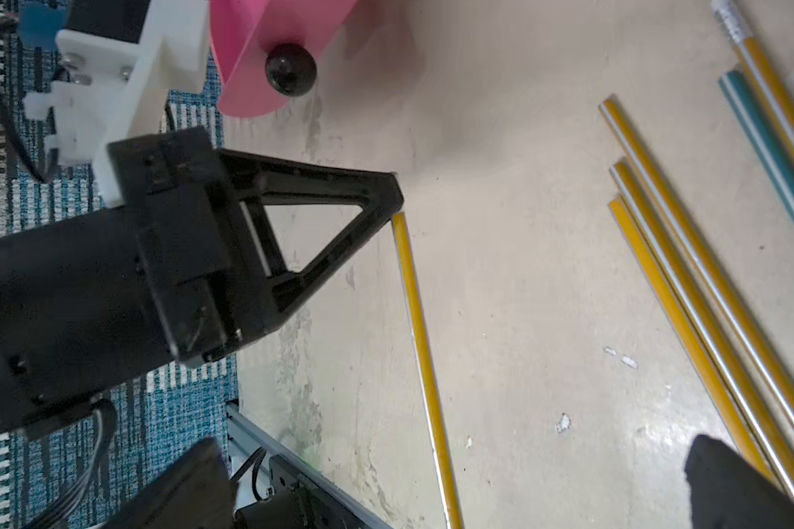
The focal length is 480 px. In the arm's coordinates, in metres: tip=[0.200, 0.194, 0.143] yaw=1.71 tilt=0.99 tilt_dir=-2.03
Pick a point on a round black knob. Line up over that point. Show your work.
Round black knob: at (291, 68)
Going straight down, the gripper lands at: (731, 356)
Error right in the image ~ -0.212 m
Error up in the image ~ 0.127 m
Image right, in the arm's axes = (cos(yaw), sin(yaw)) = (cos(1.71), sin(1.71)) = (-0.139, 0.990)
Image up, in the arm's axes = (-sin(yaw), cos(yaw)) = (-0.990, -0.139)
Move = error right * image right + error up * image up = -0.212 * (-0.139, 0.990) + 0.127 * (-0.990, -0.139) = (-0.096, -0.228) m
Goal = tip + move = (0.200, 0.194) + (-0.096, -0.228) = (0.104, -0.034) m
Length of the move = sqrt((-0.096)**2 + (-0.228)**2) = 0.247 m
Lined up already (within 0.02 m)? 0.247 >= 0.02, so no
